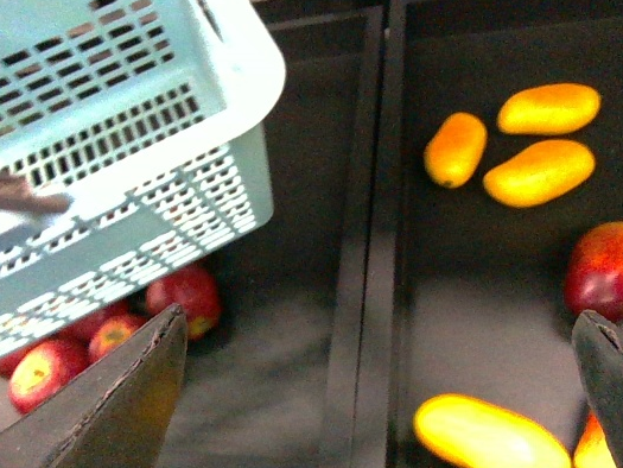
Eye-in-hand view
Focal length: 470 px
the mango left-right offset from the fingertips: right by 228 millimeters
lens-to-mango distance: 421 millimeters
